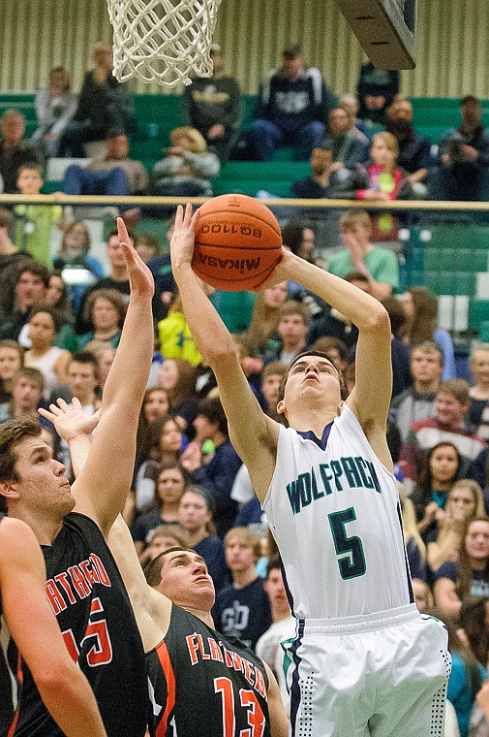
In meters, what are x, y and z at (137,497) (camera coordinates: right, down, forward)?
(-0.74, 0.89, 14.19)

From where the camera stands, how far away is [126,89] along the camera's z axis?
22.7 meters

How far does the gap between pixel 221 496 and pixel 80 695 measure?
8.75 m

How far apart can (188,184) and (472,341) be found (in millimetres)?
4028

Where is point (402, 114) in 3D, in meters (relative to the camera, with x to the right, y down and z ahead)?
(1.52, -2.44, 19.87)

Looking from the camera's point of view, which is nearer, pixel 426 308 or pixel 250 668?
pixel 250 668

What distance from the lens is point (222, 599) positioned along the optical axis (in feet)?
42.0

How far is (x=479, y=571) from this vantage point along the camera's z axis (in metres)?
12.6

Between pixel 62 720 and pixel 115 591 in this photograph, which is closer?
pixel 62 720

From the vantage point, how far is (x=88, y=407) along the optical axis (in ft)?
49.8

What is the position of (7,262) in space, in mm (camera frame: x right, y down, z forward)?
(-1915, -856, 16647)

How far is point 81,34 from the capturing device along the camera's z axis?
26.4 metres

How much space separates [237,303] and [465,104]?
4.23 meters

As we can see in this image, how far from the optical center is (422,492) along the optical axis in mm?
13774

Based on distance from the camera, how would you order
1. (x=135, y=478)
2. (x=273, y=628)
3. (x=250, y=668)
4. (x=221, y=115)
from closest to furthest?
(x=250, y=668)
(x=273, y=628)
(x=135, y=478)
(x=221, y=115)

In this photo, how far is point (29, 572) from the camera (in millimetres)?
5437

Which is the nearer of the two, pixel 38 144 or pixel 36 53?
pixel 38 144

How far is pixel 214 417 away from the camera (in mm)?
14874

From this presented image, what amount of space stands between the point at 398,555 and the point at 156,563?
190 centimetres

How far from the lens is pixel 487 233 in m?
16.2

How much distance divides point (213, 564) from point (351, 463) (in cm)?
584

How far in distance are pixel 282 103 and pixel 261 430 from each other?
14720 millimetres

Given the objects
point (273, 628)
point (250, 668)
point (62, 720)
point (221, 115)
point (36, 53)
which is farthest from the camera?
point (36, 53)
